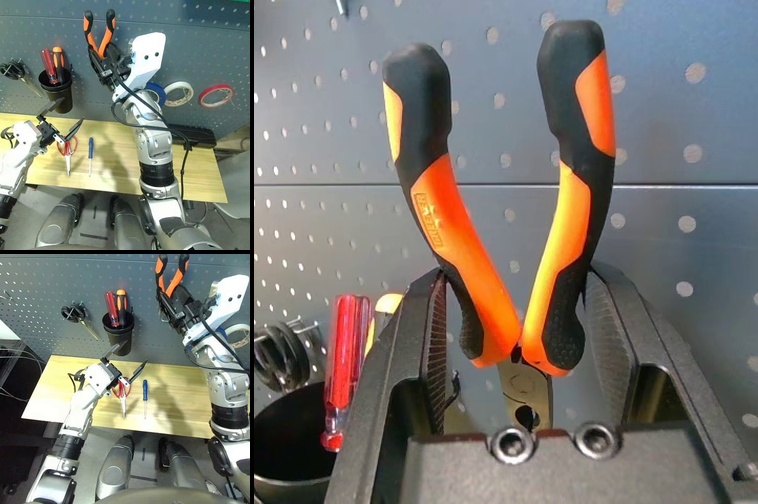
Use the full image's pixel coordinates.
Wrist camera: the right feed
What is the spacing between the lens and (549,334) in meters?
0.12

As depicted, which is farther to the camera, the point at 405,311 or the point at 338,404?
the point at 338,404

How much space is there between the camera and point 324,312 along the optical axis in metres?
0.33

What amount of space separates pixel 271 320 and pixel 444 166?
0.38m

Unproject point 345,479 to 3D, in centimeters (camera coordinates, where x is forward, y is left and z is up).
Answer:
(6.3, 2.5, -3.6)

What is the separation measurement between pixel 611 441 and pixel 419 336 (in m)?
0.05

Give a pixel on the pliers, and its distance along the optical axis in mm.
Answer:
(566,239), 106 mm

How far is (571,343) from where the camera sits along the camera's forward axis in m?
0.12

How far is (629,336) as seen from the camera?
0.09 m

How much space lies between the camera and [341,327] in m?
0.25

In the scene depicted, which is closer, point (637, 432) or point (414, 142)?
point (637, 432)

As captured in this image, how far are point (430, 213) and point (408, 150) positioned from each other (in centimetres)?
1.7

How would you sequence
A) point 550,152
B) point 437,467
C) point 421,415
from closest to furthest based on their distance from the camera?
point 437,467 < point 421,415 < point 550,152

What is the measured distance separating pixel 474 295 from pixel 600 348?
0.117ft

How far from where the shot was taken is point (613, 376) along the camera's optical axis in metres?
0.09

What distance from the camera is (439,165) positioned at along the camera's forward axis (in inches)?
4.00

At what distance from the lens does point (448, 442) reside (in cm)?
6.4

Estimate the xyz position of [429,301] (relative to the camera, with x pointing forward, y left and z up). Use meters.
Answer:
(0.105, 0.020, -0.012)
